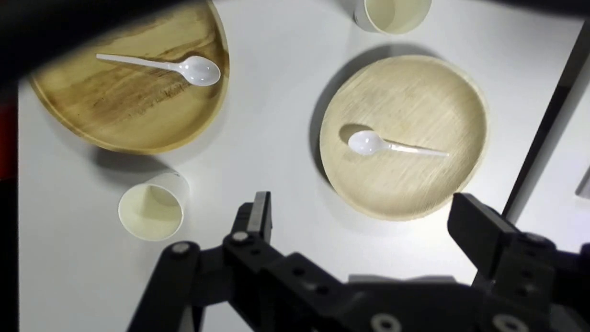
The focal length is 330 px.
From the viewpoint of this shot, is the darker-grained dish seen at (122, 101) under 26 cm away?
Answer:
no
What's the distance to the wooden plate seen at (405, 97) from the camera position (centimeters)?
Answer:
47.1 cm
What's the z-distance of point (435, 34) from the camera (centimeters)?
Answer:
45.5 cm
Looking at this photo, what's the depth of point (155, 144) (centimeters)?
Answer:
45.6 cm
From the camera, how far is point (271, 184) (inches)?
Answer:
19.7 in
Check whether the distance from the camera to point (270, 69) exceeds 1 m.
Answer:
no
